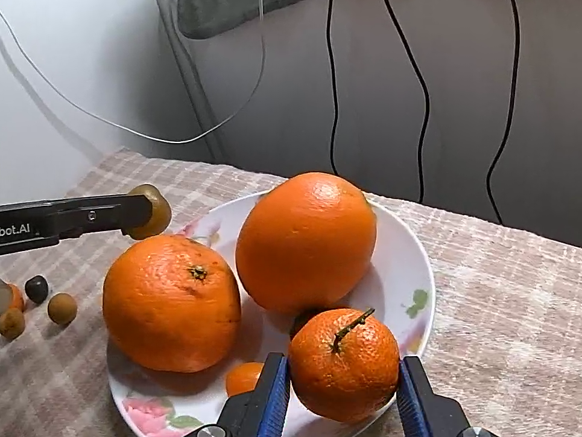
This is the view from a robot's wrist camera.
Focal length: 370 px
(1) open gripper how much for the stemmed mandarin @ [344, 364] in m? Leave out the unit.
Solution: 0.034
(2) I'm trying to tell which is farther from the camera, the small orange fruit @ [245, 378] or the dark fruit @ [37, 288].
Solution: dark fruit
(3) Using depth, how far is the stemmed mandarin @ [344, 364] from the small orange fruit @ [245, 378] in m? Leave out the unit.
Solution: 0.073
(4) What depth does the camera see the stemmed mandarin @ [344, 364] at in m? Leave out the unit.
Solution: 0.105
